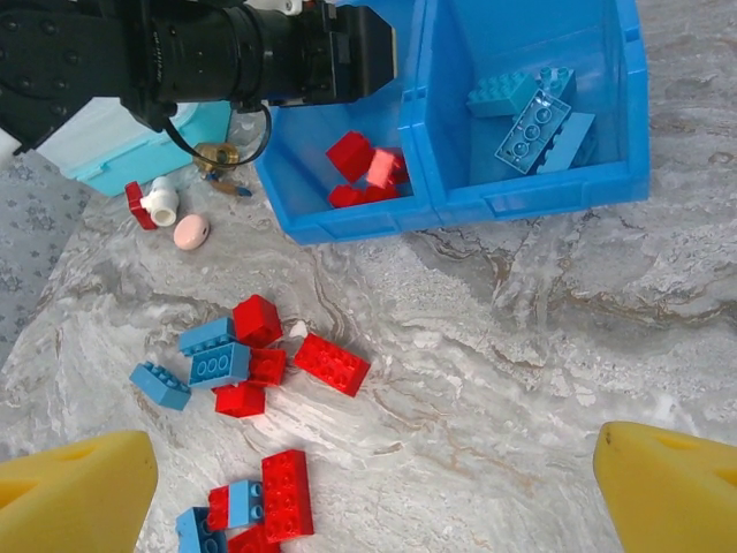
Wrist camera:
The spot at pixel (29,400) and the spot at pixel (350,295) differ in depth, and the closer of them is the spot at pixel (350,295).
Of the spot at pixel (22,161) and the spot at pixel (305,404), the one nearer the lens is the spot at pixel (305,404).
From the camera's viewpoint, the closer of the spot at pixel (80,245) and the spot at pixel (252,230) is the spot at pixel (252,230).
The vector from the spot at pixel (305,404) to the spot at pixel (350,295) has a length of 10.8 centimetres.
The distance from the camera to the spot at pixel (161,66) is 24.1 centimetres.
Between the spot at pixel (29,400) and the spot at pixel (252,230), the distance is 38.6 centimetres.
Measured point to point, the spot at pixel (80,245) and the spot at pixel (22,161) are 18.0 centimetres apart.
